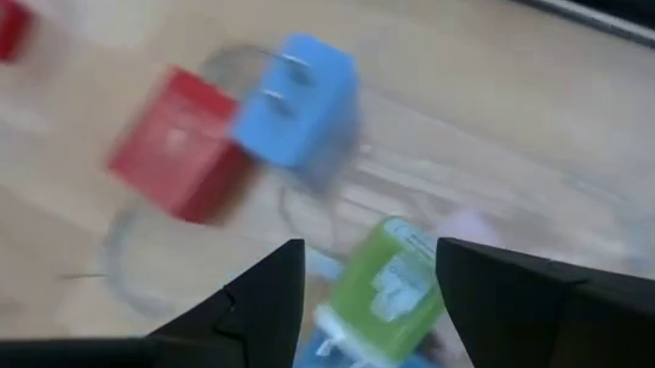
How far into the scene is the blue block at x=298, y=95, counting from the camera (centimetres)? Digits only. 13.8
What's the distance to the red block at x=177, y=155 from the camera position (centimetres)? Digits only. 16.2
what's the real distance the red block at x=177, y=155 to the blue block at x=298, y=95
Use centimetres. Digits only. 5.9
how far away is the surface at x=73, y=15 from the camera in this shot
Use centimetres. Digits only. 22.7
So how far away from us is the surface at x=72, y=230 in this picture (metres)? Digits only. 0.201
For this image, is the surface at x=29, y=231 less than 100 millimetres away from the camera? No
